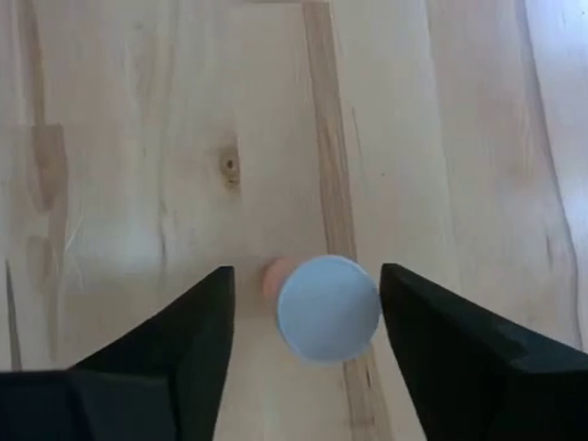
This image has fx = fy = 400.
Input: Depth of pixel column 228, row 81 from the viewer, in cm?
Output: 16.1
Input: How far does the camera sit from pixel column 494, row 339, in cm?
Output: 6.8
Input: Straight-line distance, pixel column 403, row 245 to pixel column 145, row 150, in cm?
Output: 11.2
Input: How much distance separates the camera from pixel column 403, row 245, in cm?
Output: 16.9
